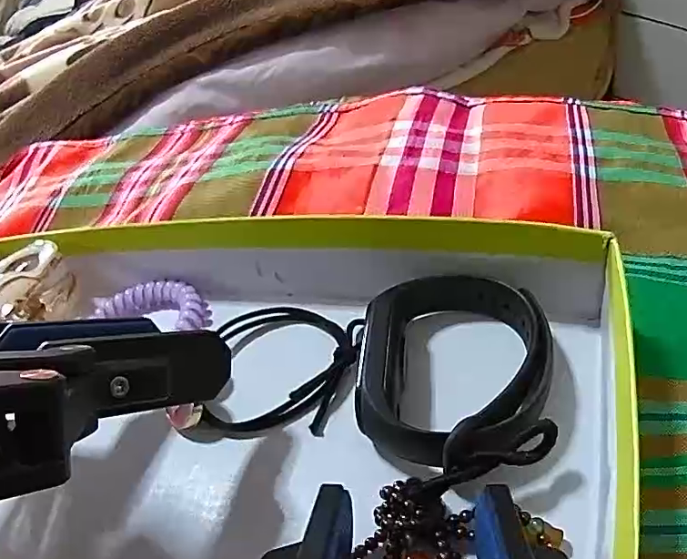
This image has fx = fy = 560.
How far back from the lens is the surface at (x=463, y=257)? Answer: Around 0.169 metres
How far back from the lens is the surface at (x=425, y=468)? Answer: Around 0.140 metres
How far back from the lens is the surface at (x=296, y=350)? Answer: Around 0.181 metres
